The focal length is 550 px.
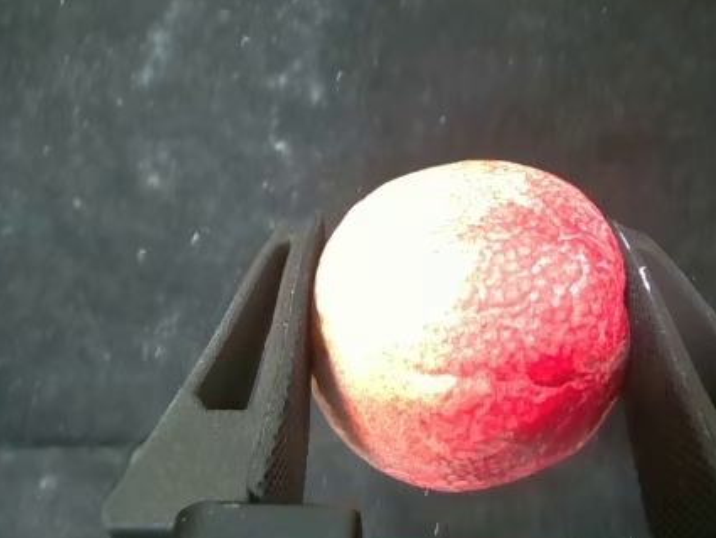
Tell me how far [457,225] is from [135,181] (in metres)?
0.10

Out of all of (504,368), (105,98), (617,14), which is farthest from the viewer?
(105,98)

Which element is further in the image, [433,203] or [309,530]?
[433,203]

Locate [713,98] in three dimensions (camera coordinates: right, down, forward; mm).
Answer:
(95, -45, 135)

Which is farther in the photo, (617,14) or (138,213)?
(138,213)

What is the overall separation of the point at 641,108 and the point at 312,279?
0.324 ft

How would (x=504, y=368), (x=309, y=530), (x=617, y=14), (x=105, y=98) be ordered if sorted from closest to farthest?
(x=309, y=530) < (x=504, y=368) < (x=617, y=14) < (x=105, y=98)

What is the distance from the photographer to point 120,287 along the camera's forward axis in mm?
162

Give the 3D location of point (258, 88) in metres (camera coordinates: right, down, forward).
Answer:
(-0.027, -0.049, 0.153)

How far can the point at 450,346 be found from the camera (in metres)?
0.09

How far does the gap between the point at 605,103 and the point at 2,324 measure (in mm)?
180

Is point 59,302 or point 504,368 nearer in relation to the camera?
point 504,368

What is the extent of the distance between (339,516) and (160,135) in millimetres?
124

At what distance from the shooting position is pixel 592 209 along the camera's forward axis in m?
0.11

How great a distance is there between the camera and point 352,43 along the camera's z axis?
149 mm

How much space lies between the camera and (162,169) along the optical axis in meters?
0.16

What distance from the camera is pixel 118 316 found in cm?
16.3

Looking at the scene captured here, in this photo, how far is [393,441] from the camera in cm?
9.9

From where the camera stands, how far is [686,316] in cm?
9.8

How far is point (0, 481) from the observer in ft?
0.56

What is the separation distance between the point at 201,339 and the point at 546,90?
117 mm

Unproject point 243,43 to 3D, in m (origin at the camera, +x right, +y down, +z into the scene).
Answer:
(-0.031, -0.062, 0.153)
